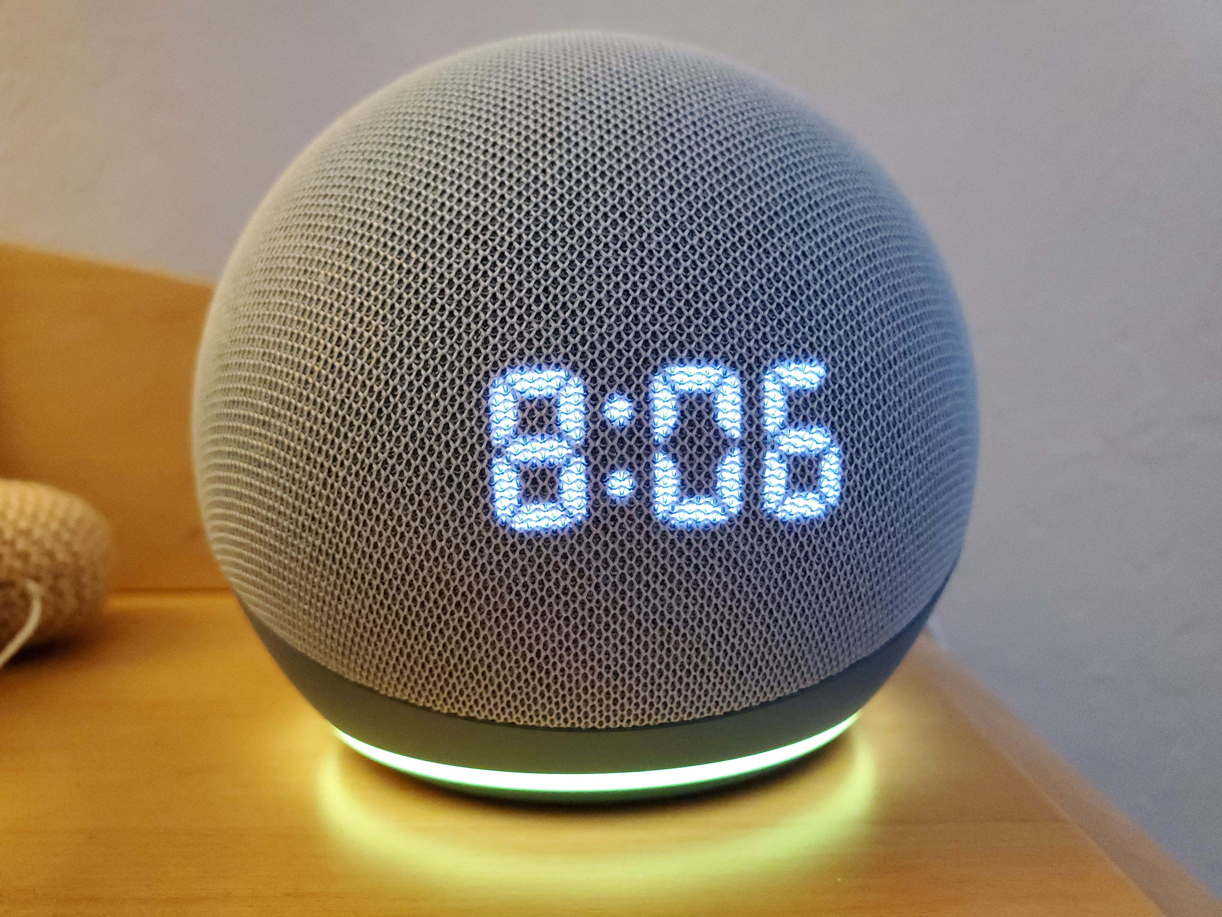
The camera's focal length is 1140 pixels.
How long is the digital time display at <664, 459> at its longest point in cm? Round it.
4
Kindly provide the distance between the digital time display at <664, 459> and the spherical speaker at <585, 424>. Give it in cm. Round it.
1
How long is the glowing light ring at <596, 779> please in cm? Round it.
7
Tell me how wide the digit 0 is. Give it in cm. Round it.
1
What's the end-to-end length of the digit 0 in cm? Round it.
2
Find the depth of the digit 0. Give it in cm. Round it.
14
